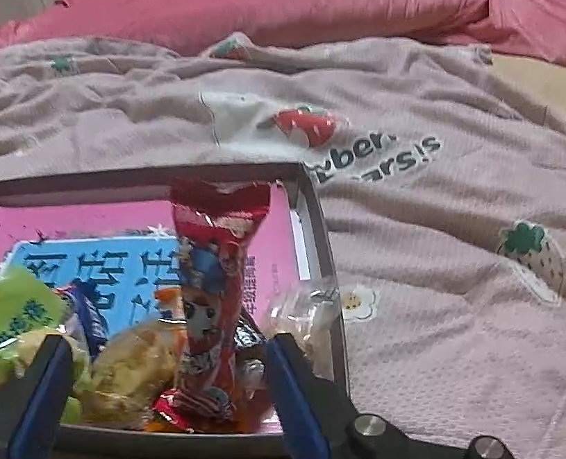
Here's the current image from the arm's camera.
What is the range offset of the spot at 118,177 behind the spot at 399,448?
26.5 cm.

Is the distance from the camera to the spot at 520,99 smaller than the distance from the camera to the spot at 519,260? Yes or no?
No.

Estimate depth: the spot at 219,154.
39.3 cm.

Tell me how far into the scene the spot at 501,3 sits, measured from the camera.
77.9 cm.

